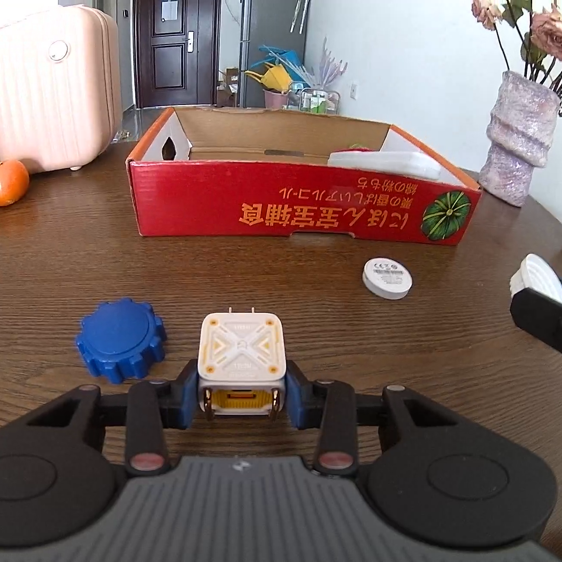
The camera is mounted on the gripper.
For a two-finger grasp, how wide is the charger?
Answer:
about 37 millimeters
Guess how far the blue gear-shaped cap is from the lens.
Answer:
about 168 millimeters
